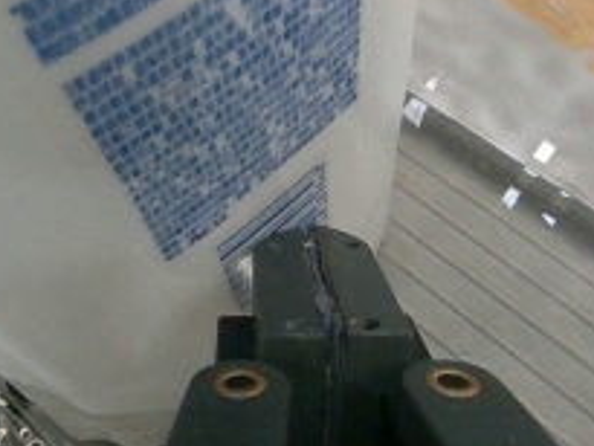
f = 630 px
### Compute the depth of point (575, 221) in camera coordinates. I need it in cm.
From where the picture was taken, point (575, 221) is about 18.2 cm away.

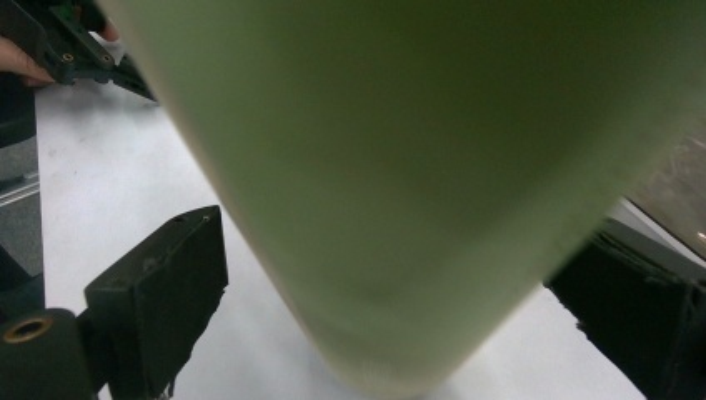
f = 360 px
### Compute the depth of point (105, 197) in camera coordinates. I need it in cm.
From where the picture was taken, point (105, 197) is about 23.1 cm away.

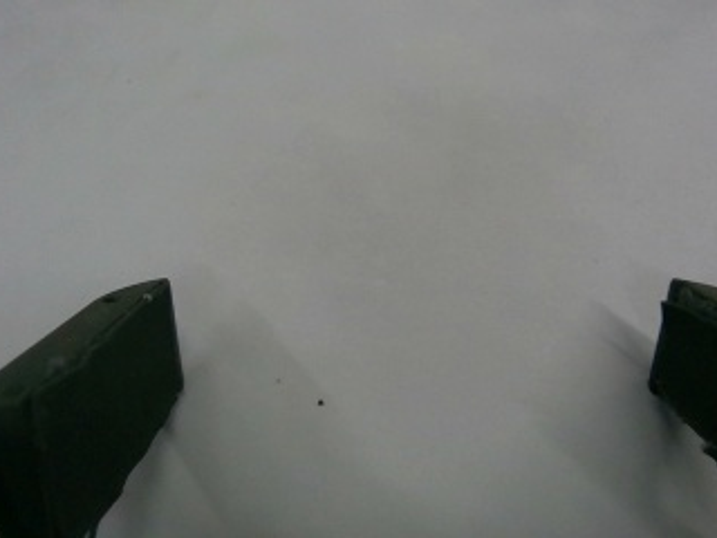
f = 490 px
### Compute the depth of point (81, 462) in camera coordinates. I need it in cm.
From where the picture was taken, point (81, 462) is about 6.2 cm away.

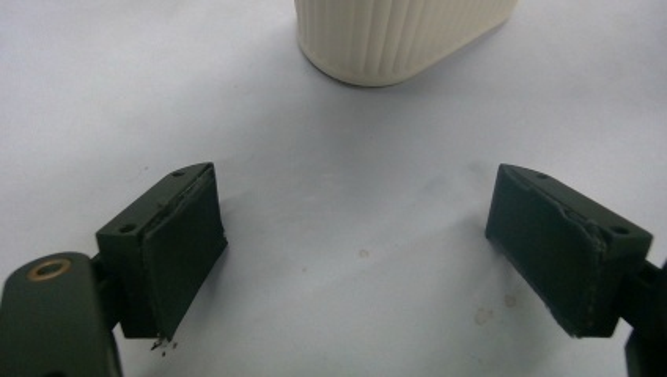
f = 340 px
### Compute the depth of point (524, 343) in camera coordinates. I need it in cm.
From where the picture was taken, point (524, 343) is about 9.3 cm away.

